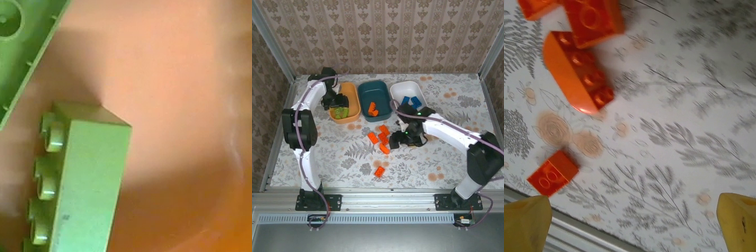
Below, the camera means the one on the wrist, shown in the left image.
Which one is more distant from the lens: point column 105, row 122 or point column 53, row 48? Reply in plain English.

Point column 53, row 48, I'd say.

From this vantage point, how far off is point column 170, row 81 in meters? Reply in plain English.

Its depth is about 0.171 metres.

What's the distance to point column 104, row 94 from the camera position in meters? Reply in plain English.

Looks like 0.164 metres.

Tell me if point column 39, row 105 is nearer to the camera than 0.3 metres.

Yes

